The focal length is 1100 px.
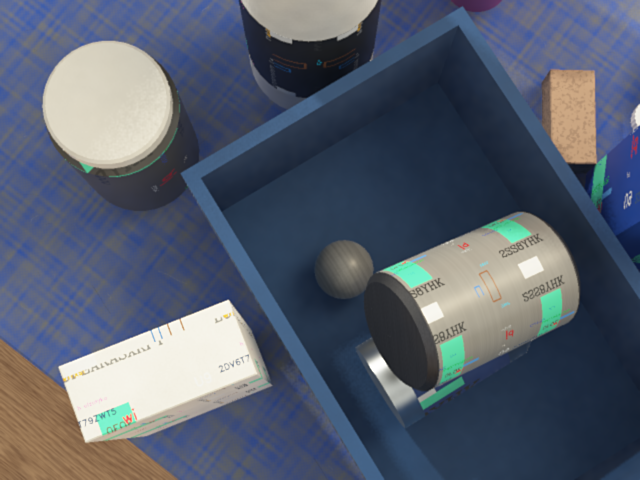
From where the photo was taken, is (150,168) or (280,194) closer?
(150,168)

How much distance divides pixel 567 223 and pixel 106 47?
0.30 meters

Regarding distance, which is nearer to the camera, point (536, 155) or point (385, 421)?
point (536, 155)

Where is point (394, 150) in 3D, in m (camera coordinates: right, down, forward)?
(0.053, -0.063, 0.780)

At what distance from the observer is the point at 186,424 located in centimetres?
75.2

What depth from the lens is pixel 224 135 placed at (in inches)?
30.88

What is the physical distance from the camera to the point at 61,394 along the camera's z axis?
1423mm

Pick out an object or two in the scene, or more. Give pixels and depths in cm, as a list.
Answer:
- box [165, 375]: 55.9 cm
- jar [120, 124]: 64.3 cm

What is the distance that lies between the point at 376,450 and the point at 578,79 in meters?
0.29

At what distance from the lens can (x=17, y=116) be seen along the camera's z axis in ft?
2.58

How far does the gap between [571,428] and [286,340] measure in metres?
0.23

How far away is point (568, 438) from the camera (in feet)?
2.45

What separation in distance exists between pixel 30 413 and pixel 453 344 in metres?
0.94

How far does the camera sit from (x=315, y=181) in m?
0.78

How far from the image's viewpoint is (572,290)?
0.64m

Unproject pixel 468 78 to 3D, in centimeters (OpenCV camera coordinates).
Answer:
(9.6, -10.5, 71.4)

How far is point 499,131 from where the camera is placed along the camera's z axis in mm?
716

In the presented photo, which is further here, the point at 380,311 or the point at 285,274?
the point at 285,274
